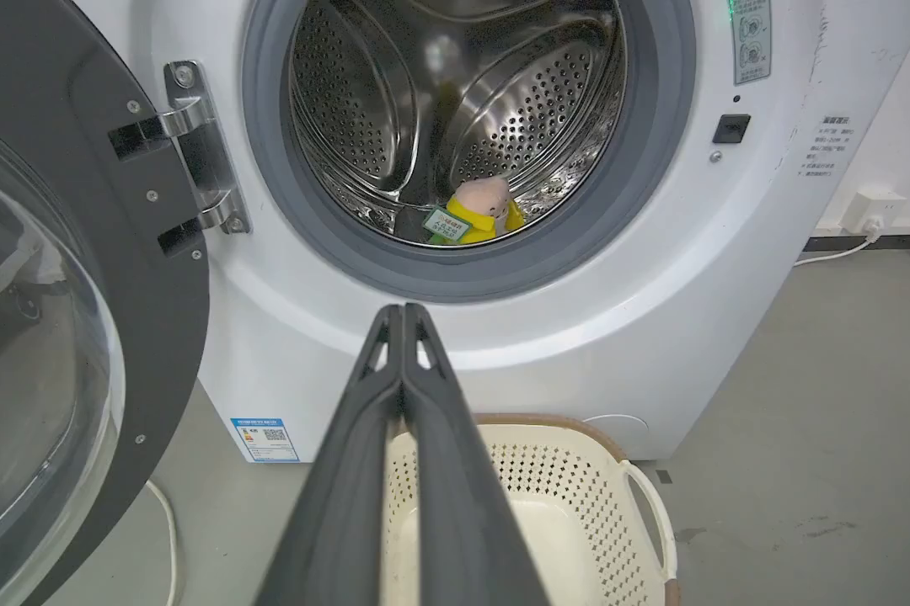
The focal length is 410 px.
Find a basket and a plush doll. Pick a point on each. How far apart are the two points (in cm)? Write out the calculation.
Basket: pixel (564, 468), depth ≈ 52.6 cm
Plush doll: pixel (481, 215), depth ≈ 49.4 cm
Difference in the image plane ≈ 33.9 cm
Depth difference = 52.6 - 49.4 = 3.2 cm
Straight-line distance = √(difference in the image plane² + depth difference²) = √(33.9² + 3.2²) = 34.1 cm
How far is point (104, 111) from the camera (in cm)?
24.3
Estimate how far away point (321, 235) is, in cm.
37.9
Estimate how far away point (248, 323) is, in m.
0.43
